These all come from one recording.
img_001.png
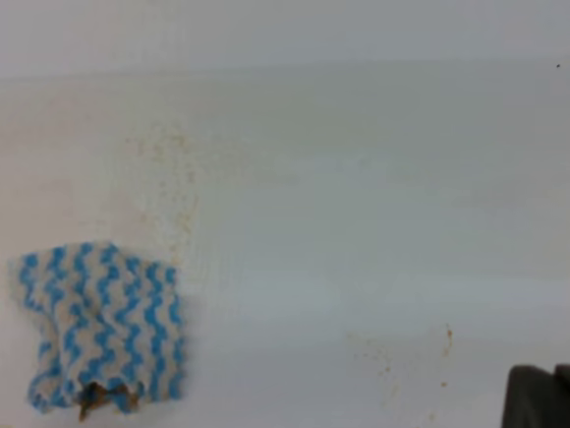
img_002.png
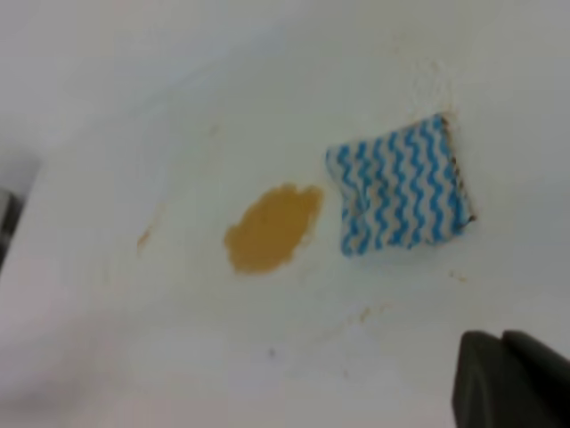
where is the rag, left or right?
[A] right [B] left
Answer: A
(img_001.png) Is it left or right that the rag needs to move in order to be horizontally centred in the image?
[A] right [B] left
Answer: A
